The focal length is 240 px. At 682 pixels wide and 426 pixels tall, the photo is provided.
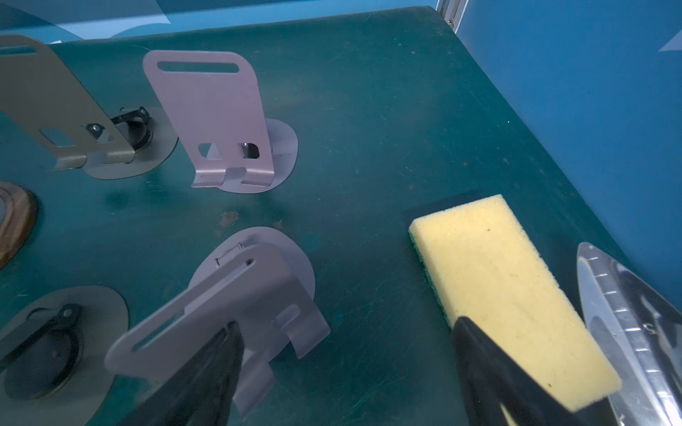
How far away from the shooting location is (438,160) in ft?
0.72

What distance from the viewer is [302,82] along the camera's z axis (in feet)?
0.90

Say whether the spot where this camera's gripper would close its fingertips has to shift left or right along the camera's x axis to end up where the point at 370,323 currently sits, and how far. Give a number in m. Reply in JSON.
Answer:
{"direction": "right", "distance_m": 0.019}

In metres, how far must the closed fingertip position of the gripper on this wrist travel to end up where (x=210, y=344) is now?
0.05

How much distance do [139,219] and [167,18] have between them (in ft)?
0.92

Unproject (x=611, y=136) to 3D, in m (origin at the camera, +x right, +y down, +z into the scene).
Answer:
(0.249, -0.051, 0.222)

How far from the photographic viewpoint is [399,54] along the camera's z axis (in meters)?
0.30

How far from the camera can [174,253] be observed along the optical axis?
0.585 feet

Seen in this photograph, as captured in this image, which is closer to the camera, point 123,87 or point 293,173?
point 293,173

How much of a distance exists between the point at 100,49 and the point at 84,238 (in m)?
0.25

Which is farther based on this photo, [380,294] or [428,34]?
[428,34]

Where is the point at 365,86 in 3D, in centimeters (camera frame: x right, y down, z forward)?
(2.5, -11.6, 27.1)

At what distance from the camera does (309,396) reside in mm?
138

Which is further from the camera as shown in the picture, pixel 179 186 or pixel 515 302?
pixel 179 186

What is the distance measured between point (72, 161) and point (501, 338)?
1.055ft

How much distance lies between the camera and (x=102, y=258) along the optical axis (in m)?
0.18

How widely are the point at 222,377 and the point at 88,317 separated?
14.1 cm

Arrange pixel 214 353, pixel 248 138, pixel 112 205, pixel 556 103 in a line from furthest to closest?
pixel 556 103, pixel 112 205, pixel 248 138, pixel 214 353

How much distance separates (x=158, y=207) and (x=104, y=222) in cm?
4.0

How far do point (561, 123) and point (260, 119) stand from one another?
310mm

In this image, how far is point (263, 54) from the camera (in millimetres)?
298

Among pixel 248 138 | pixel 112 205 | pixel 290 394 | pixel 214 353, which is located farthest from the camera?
pixel 112 205

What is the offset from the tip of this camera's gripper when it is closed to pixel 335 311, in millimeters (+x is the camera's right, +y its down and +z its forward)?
(-4, 22, 66)

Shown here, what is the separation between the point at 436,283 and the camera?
15.6 centimetres

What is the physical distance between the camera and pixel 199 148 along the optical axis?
17.1 centimetres

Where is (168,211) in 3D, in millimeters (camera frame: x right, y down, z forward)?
(-143, 11, 195)

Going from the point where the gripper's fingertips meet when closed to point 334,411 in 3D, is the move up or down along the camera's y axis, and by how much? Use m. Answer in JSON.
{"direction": "down", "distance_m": 0.064}
